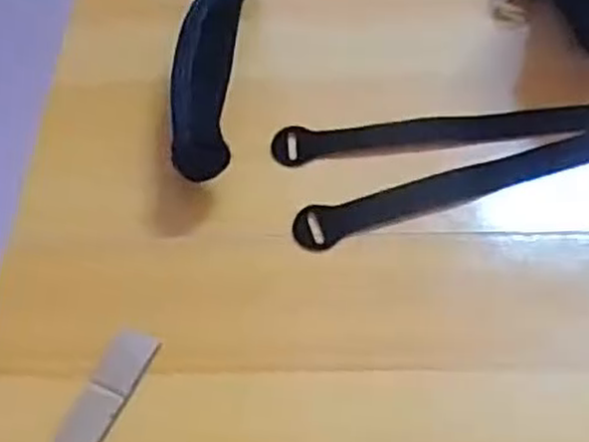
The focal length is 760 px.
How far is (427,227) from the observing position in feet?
1.402

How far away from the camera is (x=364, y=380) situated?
1.363 ft

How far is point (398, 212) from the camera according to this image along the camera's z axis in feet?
1.414

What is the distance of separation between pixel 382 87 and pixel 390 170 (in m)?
0.070

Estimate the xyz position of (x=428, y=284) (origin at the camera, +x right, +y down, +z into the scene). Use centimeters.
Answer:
(7.4, 3.5, 42.0)

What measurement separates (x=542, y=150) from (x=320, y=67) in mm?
149

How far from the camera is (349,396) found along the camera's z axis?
41.5cm

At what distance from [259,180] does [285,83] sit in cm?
7.5

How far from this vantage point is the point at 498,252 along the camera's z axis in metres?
0.415

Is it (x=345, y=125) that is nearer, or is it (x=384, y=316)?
(x=384, y=316)

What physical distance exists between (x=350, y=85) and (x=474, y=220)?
0.122 m

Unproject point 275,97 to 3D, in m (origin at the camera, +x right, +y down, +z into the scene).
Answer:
(-0.012, -0.077, 0.471)

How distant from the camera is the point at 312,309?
0.420 metres

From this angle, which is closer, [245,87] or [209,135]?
[209,135]

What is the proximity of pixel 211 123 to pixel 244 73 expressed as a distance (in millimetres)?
64

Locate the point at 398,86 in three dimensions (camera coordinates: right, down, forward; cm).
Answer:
(6.6, -8.6, 48.5)

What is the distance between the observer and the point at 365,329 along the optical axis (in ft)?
1.376

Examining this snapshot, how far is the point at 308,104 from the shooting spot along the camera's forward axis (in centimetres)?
47.1

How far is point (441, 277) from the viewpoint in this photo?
0.419 metres

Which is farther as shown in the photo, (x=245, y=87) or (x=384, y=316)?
(x=245, y=87)

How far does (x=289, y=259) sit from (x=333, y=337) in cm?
5.0
